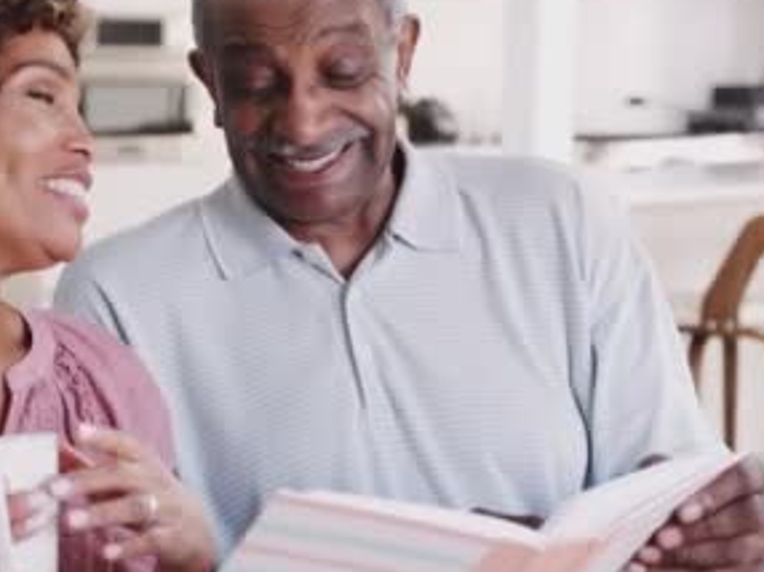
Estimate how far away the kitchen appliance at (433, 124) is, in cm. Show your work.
Opposite edges: (403, 121), (456, 121)
True span ~ 21.0 cm
Apparent span = 456 - 403 = 53 px
Focal length ~ 2010 px
Depth = focal length * true span / apparent span = 2010 * 21.0 / 53 = 796.4 cm
